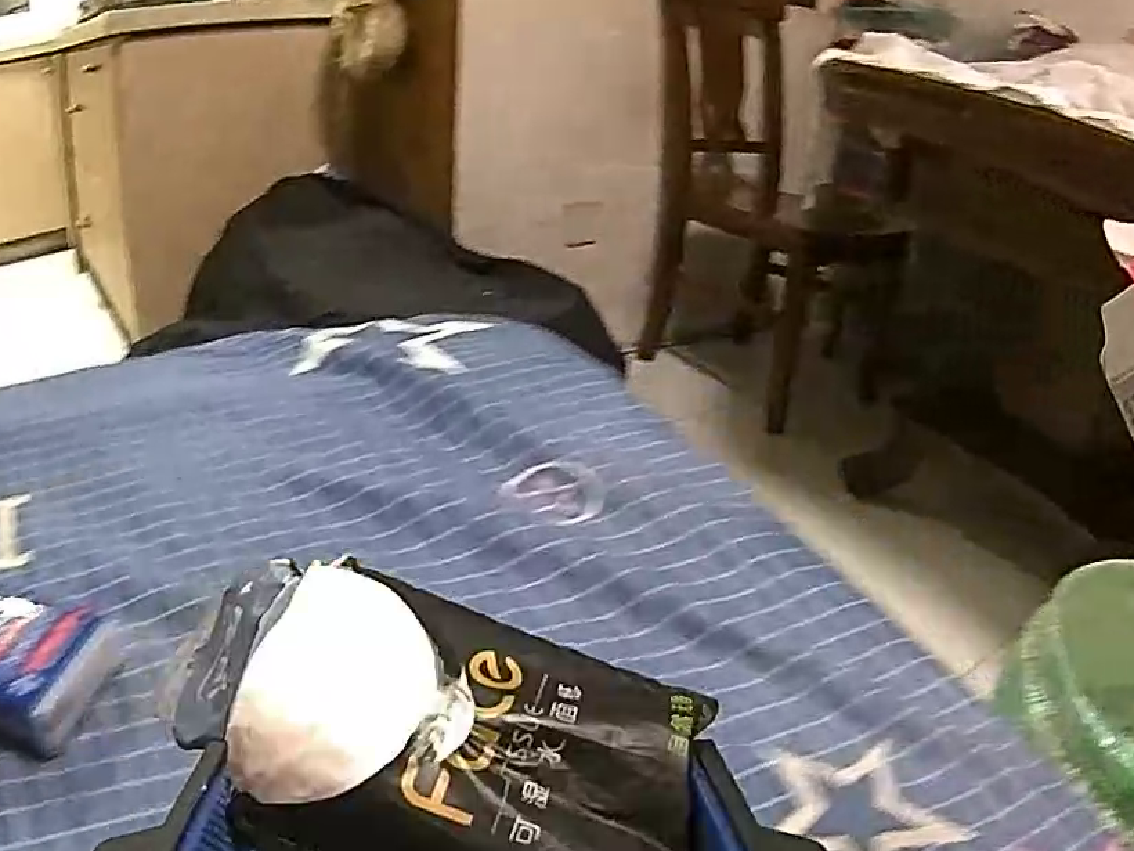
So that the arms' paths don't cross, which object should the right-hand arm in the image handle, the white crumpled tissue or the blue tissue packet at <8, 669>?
the white crumpled tissue
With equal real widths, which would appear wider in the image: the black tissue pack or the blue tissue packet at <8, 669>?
the black tissue pack
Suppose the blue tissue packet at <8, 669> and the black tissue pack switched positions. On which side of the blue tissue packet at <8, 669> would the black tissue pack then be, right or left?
left
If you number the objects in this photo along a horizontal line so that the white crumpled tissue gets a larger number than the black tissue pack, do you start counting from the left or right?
right
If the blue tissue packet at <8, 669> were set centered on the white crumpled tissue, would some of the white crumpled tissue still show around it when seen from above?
no
